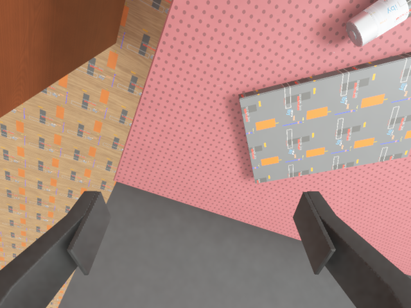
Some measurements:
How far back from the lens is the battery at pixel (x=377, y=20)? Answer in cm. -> Estimated at 23.0 cm.
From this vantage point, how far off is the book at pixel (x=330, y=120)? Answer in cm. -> Approximately 32.0 cm.
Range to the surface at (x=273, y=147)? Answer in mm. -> Close to 350 mm.
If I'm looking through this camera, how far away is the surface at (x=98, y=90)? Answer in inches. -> That's 42.7 in.
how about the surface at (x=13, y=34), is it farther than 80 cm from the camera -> Nope
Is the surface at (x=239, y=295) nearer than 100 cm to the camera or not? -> Yep
